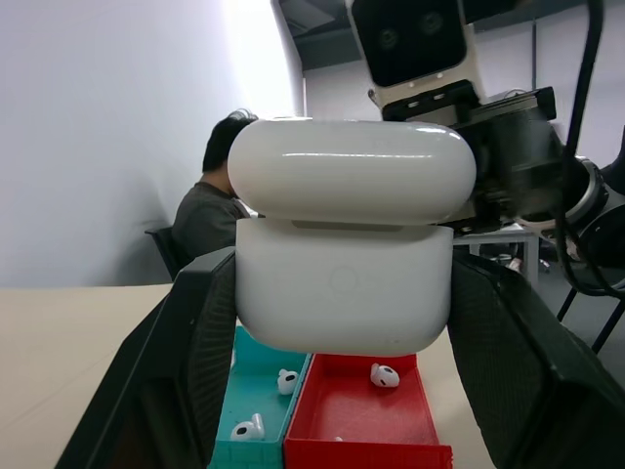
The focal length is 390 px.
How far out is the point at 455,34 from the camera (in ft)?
0.47

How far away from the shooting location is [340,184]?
0.251ft

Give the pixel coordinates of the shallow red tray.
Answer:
(361, 425)

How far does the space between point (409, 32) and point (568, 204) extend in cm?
20.9

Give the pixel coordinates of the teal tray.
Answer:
(256, 390)

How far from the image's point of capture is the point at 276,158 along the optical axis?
0.254 ft

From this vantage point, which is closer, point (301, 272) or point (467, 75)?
point (301, 272)

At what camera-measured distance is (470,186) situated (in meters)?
0.08

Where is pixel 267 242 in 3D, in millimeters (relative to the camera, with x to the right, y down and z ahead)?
(-10, 2, 88)

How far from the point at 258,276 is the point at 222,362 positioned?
20 mm

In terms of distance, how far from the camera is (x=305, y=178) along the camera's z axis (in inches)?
3.03

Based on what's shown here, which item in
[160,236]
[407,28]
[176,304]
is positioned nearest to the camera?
[176,304]

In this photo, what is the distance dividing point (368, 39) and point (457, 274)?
3.99 inches

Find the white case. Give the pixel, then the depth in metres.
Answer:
(344, 244), 0.086 metres

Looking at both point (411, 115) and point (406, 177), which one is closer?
point (406, 177)

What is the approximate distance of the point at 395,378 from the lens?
30.2 centimetres

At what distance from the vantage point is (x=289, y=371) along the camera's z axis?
342 mm

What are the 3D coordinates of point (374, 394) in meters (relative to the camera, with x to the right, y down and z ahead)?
(0.050, 0.124, 0.299)

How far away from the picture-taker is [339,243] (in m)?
0.09

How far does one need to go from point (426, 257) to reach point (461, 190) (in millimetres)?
16
